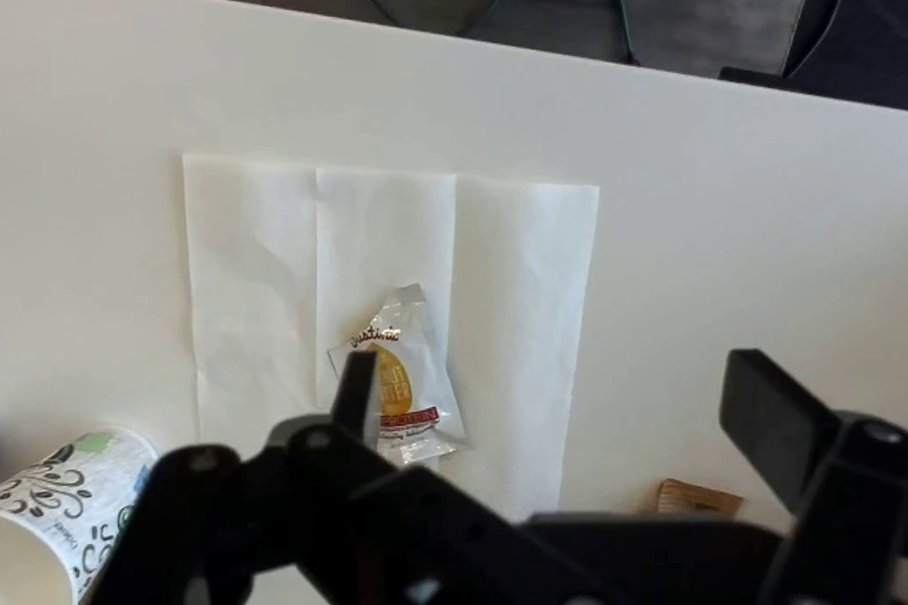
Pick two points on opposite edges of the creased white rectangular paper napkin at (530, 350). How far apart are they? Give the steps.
True span ~ 7.5 cm
Endpoints: (450, 345), (576, 354)
Span in pixels = sqrt((576 - 450)**2 + (354 - 345)**2) = 126 px
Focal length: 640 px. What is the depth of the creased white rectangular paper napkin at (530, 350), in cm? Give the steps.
Depth = focal length * true span / span in pixels = 640 * 7.5 / 126 = 38.1 cm
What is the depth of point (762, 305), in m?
0.363
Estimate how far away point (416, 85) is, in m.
0.349
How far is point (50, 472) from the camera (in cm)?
37.1
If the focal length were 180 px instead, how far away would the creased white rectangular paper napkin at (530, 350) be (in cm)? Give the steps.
Depth = focal length * true span / span in pixels = 180 * 7.5 / 126 = 10.7 cm
